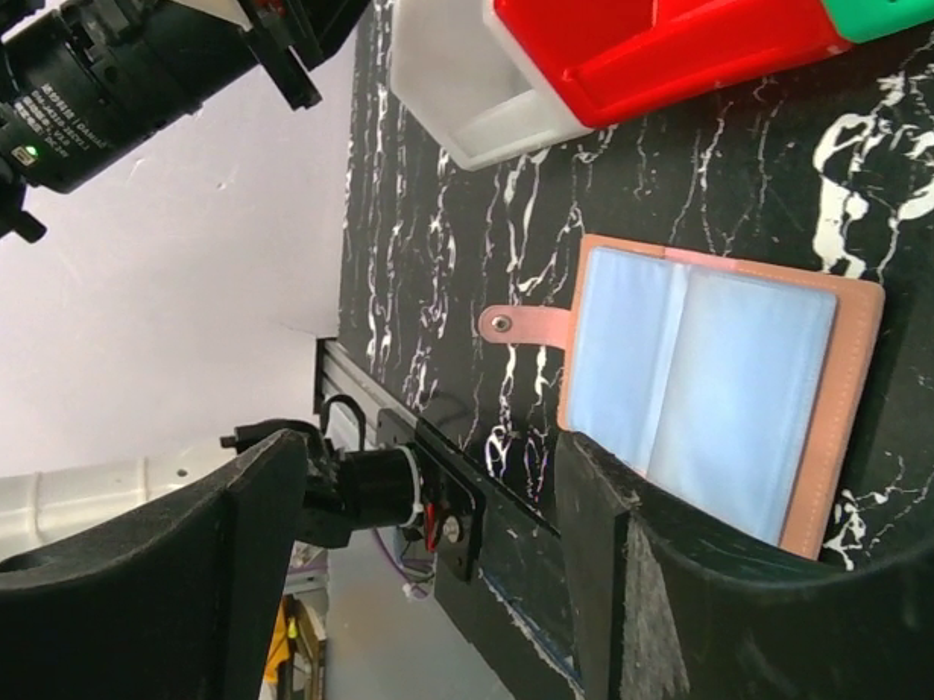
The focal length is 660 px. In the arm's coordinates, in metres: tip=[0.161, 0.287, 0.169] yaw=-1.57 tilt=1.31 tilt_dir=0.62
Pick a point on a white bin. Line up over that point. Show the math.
White bin: at (470, 84)
Spot straight below the gripper: (844, 425)
Error right in the image ≈ -0.203 m
Error up in the image ≈ 0.192 m
Image right, in the arm's axes = (cos(yaw), sin(yaw)) = (cos(-1.57), sin(-1.57)) = (0.001, -1.000)
Image up, in the arm's axes = (-sin(yaw), cos(yaw)) = (1.000, 0.001)
Move = error right · image right + error up · image up = -0.203 · (0.001, -1.000) + 0.192 · (1.000, 0.001) = (0.192, 0.203) m
Target = tip + move = (0.161, 0.287) + (0.192, 0.203) = (0.353, 0.490) m
Distance to move = √(0.192² + 0.203²) = 0.279 m
Already lined up (within 0.02 m)? 0.279 ≥ 0.02, so no
